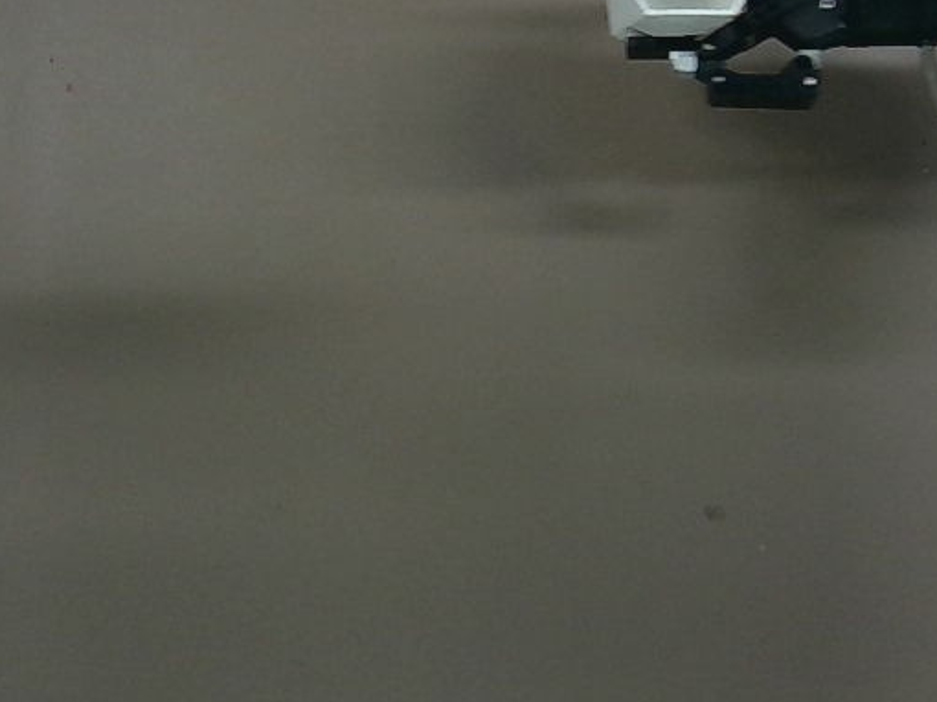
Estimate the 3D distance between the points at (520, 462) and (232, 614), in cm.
21.8
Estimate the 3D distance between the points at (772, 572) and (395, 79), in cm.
41.9
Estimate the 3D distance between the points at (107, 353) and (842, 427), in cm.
49.8
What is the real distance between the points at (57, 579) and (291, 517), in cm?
16.1
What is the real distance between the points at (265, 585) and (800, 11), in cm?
50.4
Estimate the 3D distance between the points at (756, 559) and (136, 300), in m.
0.452
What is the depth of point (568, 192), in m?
0.854
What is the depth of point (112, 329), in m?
0.847
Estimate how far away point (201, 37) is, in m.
0.868
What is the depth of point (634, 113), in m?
0.857
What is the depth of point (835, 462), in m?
0.841
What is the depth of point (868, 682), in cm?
83.0
